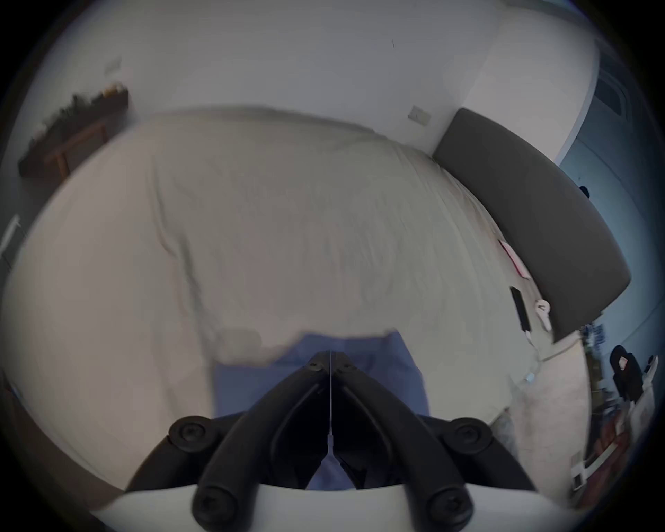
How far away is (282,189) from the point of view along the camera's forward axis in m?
0.38

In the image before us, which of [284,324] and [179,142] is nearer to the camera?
[284,324]

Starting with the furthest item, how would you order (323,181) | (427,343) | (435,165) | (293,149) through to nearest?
(435,165) > (293,149) > (323,181) > (427,343)

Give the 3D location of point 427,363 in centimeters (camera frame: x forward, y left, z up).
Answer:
(24.1, -13.6, -13.9)

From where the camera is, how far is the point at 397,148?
3.199 feet

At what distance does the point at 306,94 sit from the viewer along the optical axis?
85.2 cm

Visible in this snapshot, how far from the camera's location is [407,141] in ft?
3.86

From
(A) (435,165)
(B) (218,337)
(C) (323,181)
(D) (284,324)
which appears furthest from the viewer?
(A) (435,165)

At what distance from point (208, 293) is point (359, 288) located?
0.20 m

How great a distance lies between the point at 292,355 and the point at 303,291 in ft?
0.28

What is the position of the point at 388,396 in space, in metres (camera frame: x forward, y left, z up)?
(0.064, -0.022, -0.051)

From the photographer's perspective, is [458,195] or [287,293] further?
[458,195]

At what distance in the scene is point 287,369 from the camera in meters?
0.19

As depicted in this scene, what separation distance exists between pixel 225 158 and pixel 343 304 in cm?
46.9

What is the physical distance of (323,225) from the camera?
348 mm

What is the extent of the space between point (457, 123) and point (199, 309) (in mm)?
1669

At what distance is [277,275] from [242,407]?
0.553ft

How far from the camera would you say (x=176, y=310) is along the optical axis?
181mm

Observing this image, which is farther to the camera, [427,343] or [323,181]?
[323,181]

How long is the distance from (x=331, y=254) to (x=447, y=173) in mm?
1212

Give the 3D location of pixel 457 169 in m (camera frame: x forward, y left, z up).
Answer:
(1.039, -0.830, 0.650)

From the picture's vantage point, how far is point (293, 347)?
0.21 metres

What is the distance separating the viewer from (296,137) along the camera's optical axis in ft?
2.03
